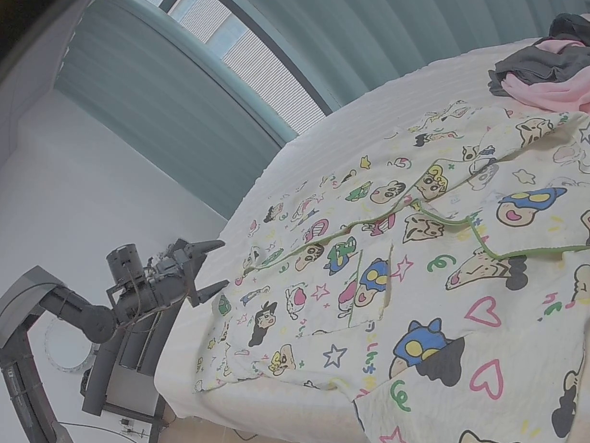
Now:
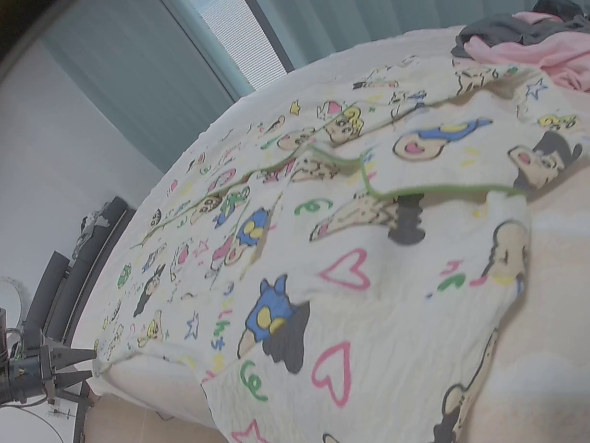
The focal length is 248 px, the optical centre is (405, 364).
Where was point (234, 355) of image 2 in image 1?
[386, 377]
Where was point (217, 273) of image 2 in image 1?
[350, 314]
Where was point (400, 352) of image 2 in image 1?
[531, 368]
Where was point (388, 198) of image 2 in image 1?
[502, 257]
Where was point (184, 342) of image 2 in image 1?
[325, 369]
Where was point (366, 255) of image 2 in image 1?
[495, 301]
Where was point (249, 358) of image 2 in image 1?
[399, 378]
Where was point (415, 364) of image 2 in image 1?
[542, 375]
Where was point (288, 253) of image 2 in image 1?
[429, 299]
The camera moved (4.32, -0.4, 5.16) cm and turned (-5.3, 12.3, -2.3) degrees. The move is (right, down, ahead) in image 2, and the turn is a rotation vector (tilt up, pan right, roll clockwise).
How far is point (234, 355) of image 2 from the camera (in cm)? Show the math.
Same point in image 1: (386, 377)
Lens distortion: too large to triangulate
Estimated depth ≈ 11.7 cm
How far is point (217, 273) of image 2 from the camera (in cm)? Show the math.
Same point in image 1: (350, 314)
Lens distortion: too large to triangulate
Estimated depth ≈ 14.7 cm
